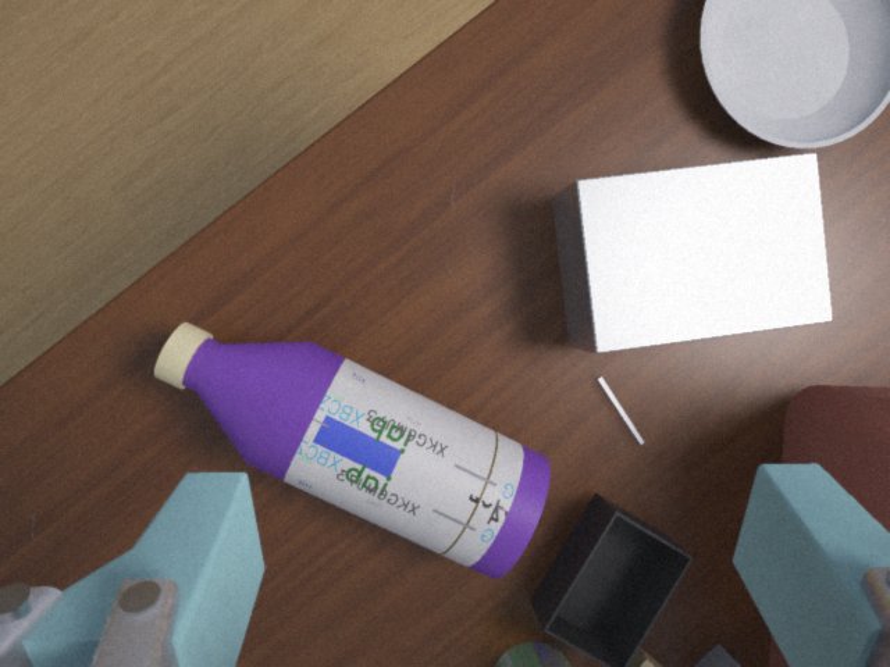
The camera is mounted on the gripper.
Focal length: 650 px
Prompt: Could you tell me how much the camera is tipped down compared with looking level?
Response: 85°

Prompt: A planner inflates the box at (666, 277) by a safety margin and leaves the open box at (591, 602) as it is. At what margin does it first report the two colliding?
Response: 84 millimeters

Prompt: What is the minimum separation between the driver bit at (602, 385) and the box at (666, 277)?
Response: 18 millimeters

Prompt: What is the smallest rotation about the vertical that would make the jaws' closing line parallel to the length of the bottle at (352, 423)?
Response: 27°

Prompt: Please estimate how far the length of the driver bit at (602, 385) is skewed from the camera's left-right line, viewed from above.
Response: 56°

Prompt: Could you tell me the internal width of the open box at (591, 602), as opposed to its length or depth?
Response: 46 millimeters

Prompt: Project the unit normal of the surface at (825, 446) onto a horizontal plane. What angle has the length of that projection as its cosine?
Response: 0°

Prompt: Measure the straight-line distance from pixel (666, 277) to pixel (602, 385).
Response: 76 millimeters

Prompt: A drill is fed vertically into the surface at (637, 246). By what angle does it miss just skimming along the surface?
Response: 90°

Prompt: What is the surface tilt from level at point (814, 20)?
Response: 0°

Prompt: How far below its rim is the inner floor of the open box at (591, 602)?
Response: 33 millimeters

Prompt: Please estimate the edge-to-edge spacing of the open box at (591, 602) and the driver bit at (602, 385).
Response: 35 millimeters

